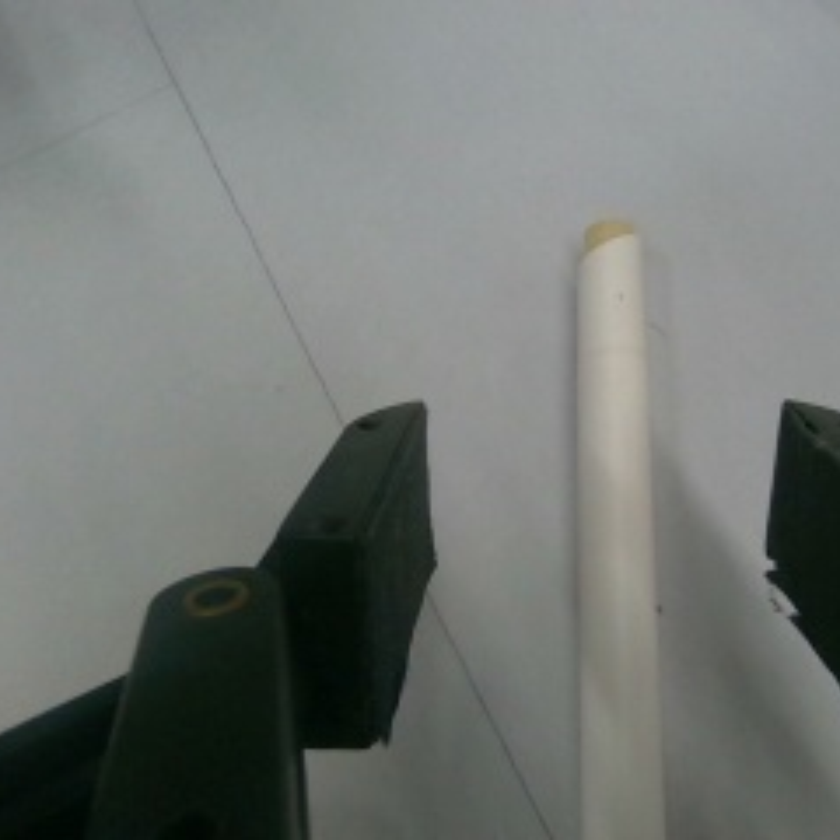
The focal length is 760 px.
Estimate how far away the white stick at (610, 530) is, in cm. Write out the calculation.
True size: about 1.3 cm
Edge pixels: (575, 531), (652, 529)
Size in pixels = sqrt((652 - 575)^2 + (531 - 529)^2) = 77 px
Depth = focal length * true size / size in pixels = 760 * 1.3 / 77 = 12.8 cm
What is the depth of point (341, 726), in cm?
7.3
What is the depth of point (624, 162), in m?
0.166
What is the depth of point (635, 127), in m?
0.169
